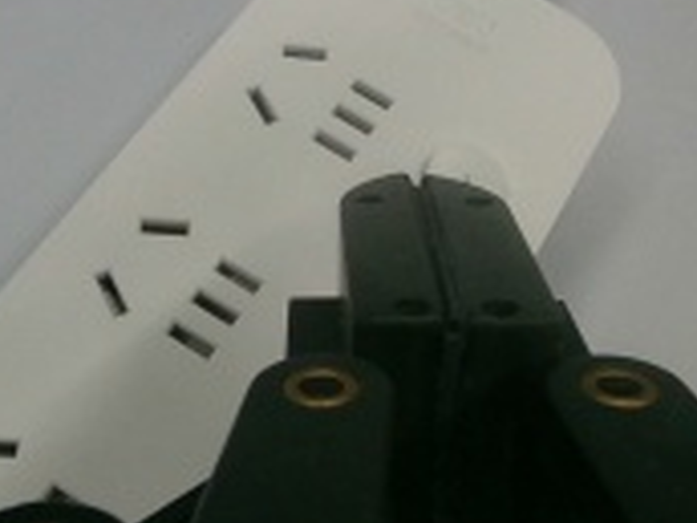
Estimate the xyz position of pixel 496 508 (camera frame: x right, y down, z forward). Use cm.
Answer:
(1.5, 2.5, 8.8)

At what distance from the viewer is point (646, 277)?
0.187 metres

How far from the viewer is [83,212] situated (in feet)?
0.466

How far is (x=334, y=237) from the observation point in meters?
0.146

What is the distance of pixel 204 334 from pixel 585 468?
0.258ft

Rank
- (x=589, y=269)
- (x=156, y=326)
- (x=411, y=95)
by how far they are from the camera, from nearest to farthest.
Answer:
(x=156, y=326) < (x=411, y=95) < (x=589, y=269)

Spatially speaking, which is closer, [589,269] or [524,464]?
[524,464]

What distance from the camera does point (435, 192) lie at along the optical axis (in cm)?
12.6

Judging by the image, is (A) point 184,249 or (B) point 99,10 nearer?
(A) point 184,249

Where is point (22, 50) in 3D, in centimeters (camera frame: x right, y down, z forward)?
(-7.0, -4.5, 18.9)

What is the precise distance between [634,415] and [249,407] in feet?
0.109

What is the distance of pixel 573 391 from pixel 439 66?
98mm

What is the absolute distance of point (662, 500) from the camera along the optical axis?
64 millimetres

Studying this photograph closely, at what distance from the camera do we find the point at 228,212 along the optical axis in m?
0.145

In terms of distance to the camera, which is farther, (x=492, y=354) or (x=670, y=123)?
(x=670, y=123)

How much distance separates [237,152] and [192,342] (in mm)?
35

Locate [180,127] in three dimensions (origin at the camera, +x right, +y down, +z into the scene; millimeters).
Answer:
(-29, -23, 151)

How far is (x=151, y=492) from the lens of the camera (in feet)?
0.412

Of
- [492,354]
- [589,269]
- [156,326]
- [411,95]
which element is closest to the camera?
[492,354]

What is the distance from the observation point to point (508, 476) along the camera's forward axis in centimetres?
8.7

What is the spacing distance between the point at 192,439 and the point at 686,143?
13.6cm

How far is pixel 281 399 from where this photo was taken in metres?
0.077

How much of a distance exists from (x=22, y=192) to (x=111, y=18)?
1.84 inches
